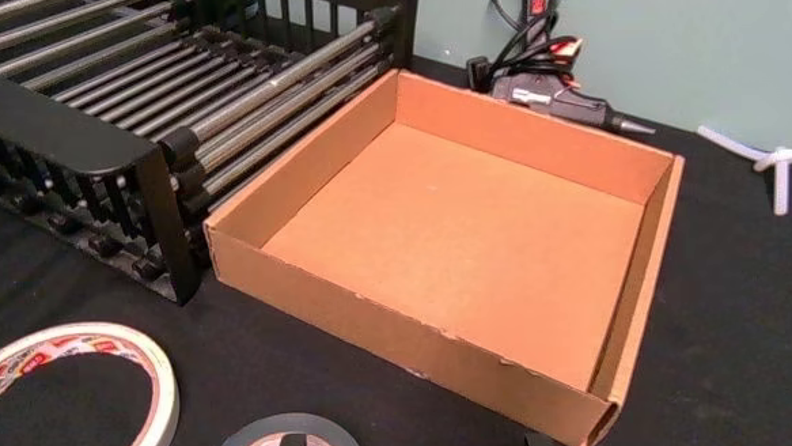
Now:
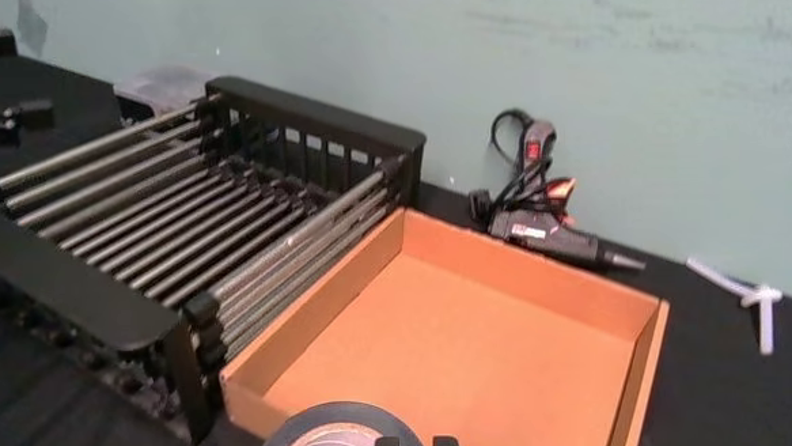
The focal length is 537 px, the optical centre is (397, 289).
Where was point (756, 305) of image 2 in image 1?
[770, 168]
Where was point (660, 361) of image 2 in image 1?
[671, 222]
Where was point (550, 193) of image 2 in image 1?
[556, 53]
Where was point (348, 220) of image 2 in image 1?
[338, 73]
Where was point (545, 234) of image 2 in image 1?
[549, 99]
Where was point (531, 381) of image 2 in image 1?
[537, 241]
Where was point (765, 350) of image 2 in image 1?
[779, 211]
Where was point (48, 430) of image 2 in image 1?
[19, 293]
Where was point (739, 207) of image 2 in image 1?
[760, 62]
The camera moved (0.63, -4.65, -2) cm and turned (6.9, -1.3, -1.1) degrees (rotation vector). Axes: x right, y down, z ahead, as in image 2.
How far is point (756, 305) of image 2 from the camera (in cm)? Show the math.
In image 1: (770, 168)
Lens distortion: small
Without the rotation = (770, 168) rotated by (-6.9, 1.3, 1.1) degrees = (783, 240)
Disparity in y = 240 - 305 = -65 px
Pixels from centre = 240 - 289 = -49 px
Depth = (focal length * move down - pixels from centre * move ahead) / disparity = (537 * (-4.65) - (-49) * (-2)) / (-65) = (-2497.05 - 98) / (-65) = -2595.05 / (-65) = 39.9 cm
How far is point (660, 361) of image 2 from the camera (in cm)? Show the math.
In image 1: (671, 222)
Lens distortion: small
Without the rotation = (671, 222) rotated by (-6.9, 1.3, 1.1) degrees = (685, 292)
Disparity in y = 292 - 361 = -69 px
Pixels from centre = 292 - 289 = 3 px
Depth = (focal length * move down - pixels from centre * move ahead) / disparity = (537 * (-4.65) - 3 * (-2)) / (-69) = (-2497.05 - (-6)) / (-69) = -2491.05 / (-69) = 36.1 cm
